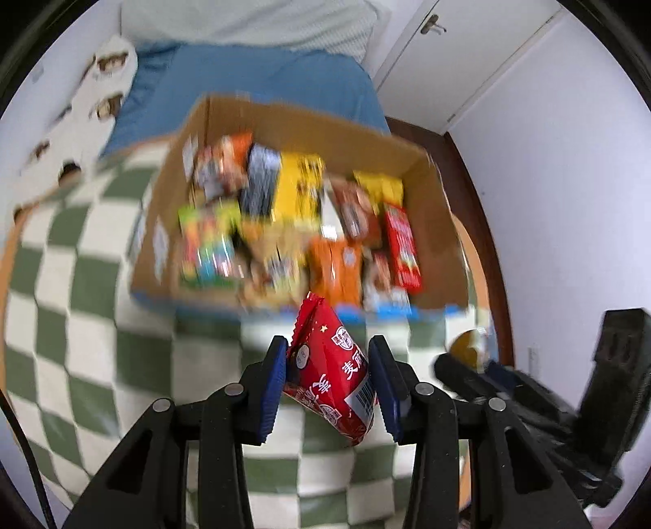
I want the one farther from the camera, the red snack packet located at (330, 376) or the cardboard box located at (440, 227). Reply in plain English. Measured from the camera, the farther of the red snack packet located at (330, 376) and the cardboard box located at (440, 227) is the cardboard box.
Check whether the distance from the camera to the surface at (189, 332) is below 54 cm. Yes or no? yes
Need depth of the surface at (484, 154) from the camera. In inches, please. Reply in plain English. The depth of the surface at (484, 154) is 61.5 in.
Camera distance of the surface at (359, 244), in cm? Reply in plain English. From the lens, the surface at (359, 244) is about 31.3 cm away.
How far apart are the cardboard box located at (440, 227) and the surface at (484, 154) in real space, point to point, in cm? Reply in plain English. The actual distance between the cardboard box located at (440, 227) and the surface at (484, 154) is close to 190.5 cm.
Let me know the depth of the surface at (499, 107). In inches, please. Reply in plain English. The depth of the surface at (499, 107) is 50.3 in.
